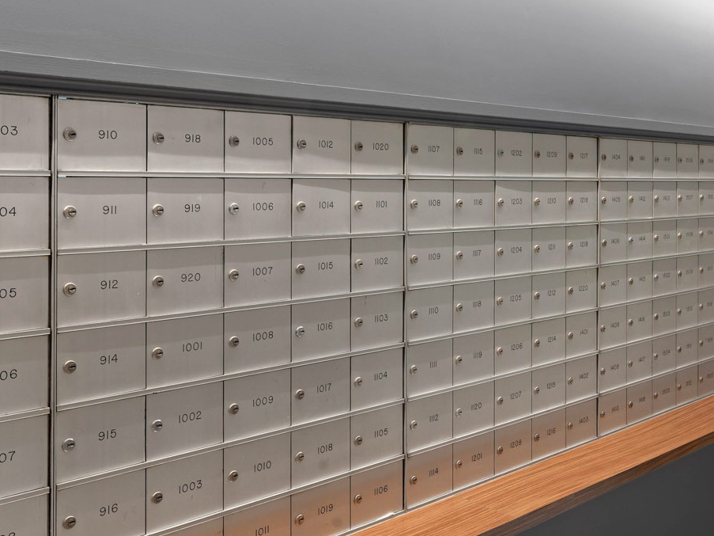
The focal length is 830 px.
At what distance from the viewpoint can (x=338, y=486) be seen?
192 cm

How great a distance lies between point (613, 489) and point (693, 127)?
4.41ft

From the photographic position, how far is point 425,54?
2.09 m

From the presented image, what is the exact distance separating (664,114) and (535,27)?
29.0 inches

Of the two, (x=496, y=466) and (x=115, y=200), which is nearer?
(x=115, y=200)

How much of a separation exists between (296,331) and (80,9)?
28.5 inches

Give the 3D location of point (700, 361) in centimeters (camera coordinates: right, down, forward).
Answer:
(132, 36, 299)

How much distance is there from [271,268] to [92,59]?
505 mm

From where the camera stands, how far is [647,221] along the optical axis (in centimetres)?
271

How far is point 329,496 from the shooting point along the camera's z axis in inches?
75.1

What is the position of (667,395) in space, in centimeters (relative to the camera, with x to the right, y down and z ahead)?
(113, 46, 285)

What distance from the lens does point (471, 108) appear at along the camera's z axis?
7.05ft

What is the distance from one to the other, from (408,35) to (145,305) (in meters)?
0.92

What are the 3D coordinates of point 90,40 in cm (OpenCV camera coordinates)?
(-45, -39, 158)

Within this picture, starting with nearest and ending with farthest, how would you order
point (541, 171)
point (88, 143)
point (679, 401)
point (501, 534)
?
point (88, 143) < point (501, 534) < point (541, 171) < point (679, 401)

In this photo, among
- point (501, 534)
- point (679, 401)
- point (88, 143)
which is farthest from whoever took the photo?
point (679, 401)

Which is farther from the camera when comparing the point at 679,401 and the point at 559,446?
the point at 679,401

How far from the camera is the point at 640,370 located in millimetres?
2724

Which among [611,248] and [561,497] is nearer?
[561,497]

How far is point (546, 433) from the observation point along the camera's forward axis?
242 centimetres

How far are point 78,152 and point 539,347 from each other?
53.6 inches

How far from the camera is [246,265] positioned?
5.78 ft

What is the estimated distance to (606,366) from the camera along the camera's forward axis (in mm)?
2595
